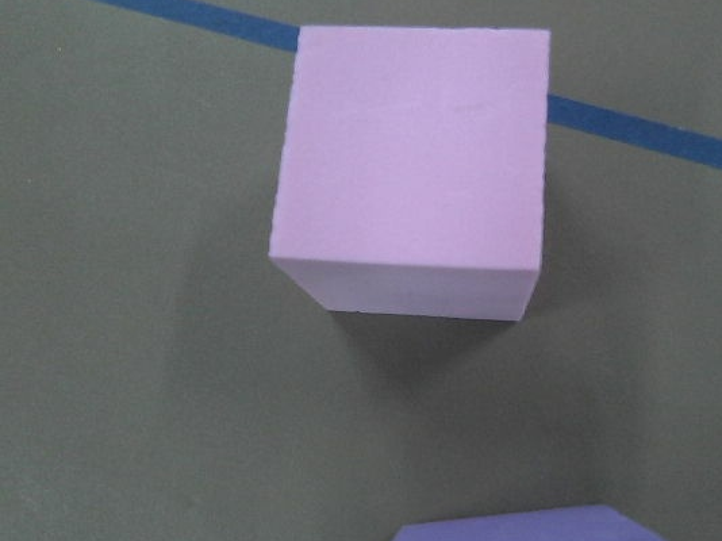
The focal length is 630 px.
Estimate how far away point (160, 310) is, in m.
0.21
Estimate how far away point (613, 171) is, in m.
0.21
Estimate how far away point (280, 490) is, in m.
0.20
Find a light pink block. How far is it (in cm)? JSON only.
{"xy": [410, 208], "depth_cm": 14.4}
